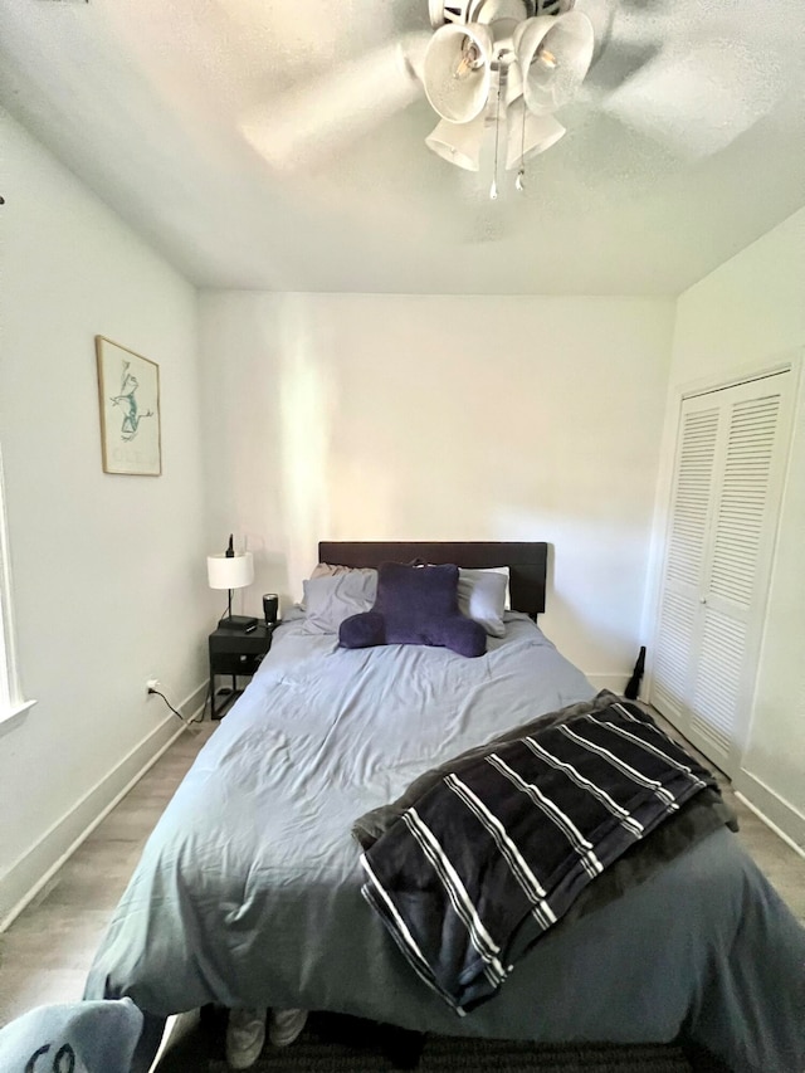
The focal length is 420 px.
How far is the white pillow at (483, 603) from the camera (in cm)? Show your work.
Edges: (494, 569), (494, 637)
True size ≈ 38.7 cm
Size in pixels = 637 - 569 = 68 px
Depth = focal length × true size / size in pixels = 420 × 38.7 / 68 = 239.0 cm
